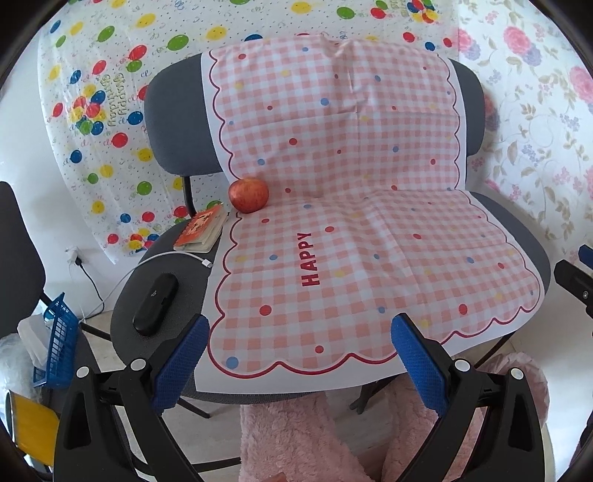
For this image, determine the depth of the apple at (x=248, y=195). Report lengths in cm.
42.0 cm.
Range to the grey chair at (x=174, y=122)? Report lengths in cm.
35.7 cm.
So how far is the small book at (x=202, y=229) from the pink checked cloth at (x=352, y=222)? Report lengths in cm.
25.9 cm.
Give the 3D distance separating the black case at (x=156, y=299) and point (x=353, y=254). Report lengths in cm.
28.1 cm.
the depth at the black case at (x=156, y=299)? Report lengths in cm.
26.5 cm.
